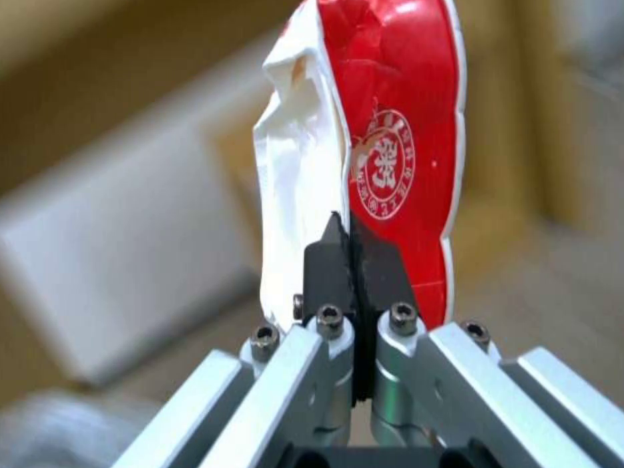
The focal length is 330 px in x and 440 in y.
- Could you tell me how far apart the spot at pixel <222, 275> and the spot at pixel <248, 298> really are? [m]
- ~0.12 meters
- The spot at pixel <186, 297> — depth? [m]
- The camera is 1.22 meters from the spot at pixel <186, 297>.
- What's the camera depth reading for the spot at pixel <177, 335>? [m]
- 1.25 meters.
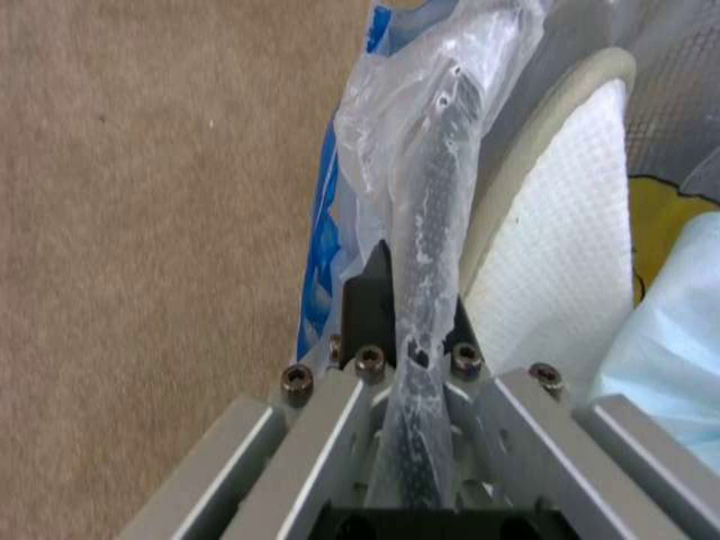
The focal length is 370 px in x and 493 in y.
- Could you tell me how far apart the spot at pixel <523, 295> and the spot at pixel <94, 279> really are? [m]
- ~0.38 meters
- The spot at pixel <102, 391> — depth? [m]
- The camera is 0.33 meters from the spot at pixel <102, 391>.
- What's the camera depth reading for the spot at pixel <163, 304>? [m]
- 0.36 meters.
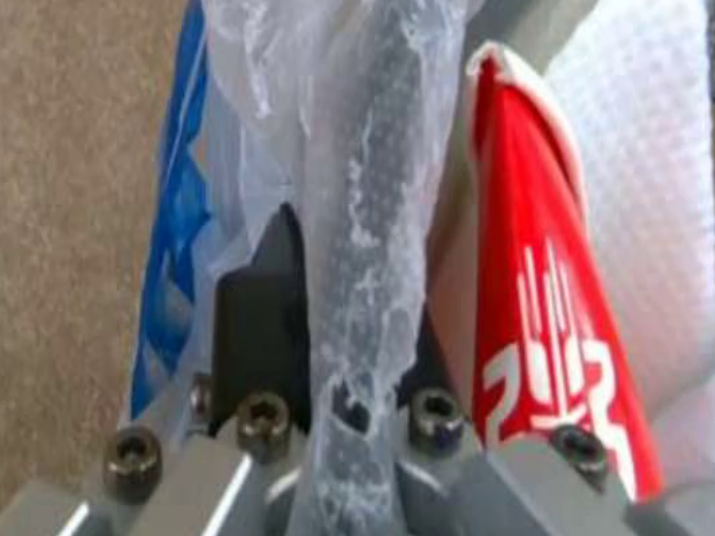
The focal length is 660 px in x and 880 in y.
- Could you tell me how far apart the spot at pixel <0, 378> and the spot at pixel <101, 101> really are? [m]
- ~0.16 meters
- The spot at pixel <28, 316> — depth? [m]
- The camera is 0.37 meters from the spot at pixel <28, 316>.
- What's the camera depth reading for the spot at pixel <160, 7>? [m]
- 0.48 meters.
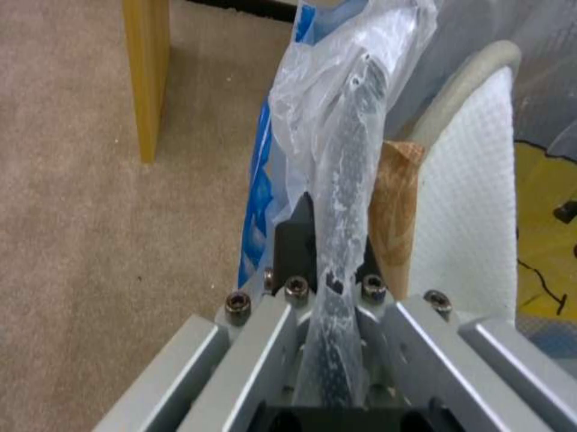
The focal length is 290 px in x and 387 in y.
- Could you tell me how far apart the spot at pixel <195, 225> and the spot at pixel <519, 182> really are? [m]
- ~0.47 meters
- The spot at pixel <451, 395> — depth? [m]
- The camera is 0.07 meters from the spot at pixel <451, 395>.
- What's the camera depth reading for the spot at pixel <519, 182>? [m]
- 0.18 meters.
